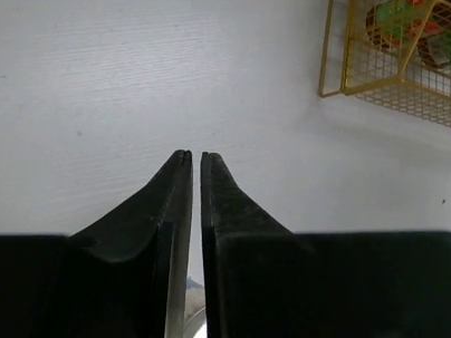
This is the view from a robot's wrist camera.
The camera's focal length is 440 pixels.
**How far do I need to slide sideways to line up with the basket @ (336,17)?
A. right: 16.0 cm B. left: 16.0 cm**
A

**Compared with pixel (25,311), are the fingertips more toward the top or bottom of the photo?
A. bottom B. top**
B

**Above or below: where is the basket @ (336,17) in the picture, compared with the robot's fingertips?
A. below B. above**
B

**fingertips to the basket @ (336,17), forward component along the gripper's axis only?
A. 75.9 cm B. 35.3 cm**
B

